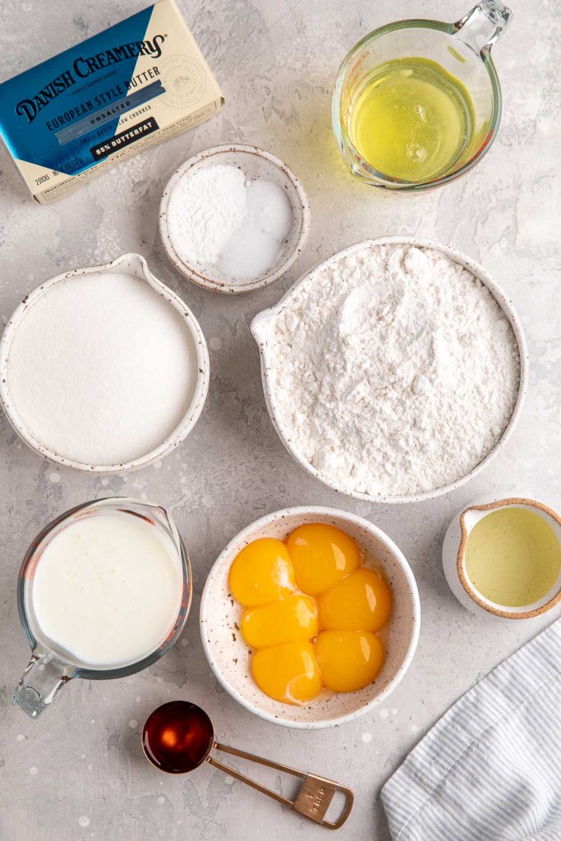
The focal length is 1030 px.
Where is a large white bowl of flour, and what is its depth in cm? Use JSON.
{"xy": [393, 370], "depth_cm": 59.2}
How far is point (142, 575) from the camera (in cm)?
58.3
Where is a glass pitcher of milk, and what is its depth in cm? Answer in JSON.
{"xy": [101, 596], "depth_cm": 58.0}
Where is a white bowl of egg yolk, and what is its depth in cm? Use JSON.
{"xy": [310, 617], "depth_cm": 64.1}
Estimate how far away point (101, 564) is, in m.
0.582
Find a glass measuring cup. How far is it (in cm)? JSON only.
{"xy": [56, 657], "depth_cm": 56.7}
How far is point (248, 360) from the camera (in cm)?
67.0
